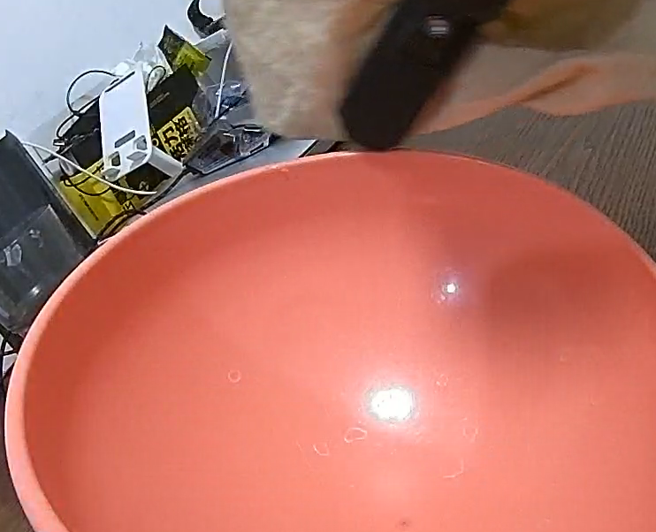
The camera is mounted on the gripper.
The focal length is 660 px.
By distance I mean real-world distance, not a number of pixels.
Between the spot at (x=202, y=334) and the spot at (x=262, y=143), the distance is 419 millimeters.
The spot at (x=202, y=334) appears at a camera distance of 150 millimeters.
Measured from the camera, the spot at (x=102, y=376) is 127 millimeters away.
Going straight from the spot at (x=544, y=147) to the spot at (x=102, y=376) covers 296 millimeters.
The camera sees the spot at (x=630, y=80) at a depth of 130 millimeters.
The direct distance between the spot at (x=630, y=80) and the spot at (x=603, y=201) works out to 164 millimeters.
The spot at (x=331, y=113) has a depth from the camera of 159 millimeters.
Of the spot at (x=603, y=201) and the spot at (x=544, y=147), the one farther from the camera is the spot at (x=544, y=147).
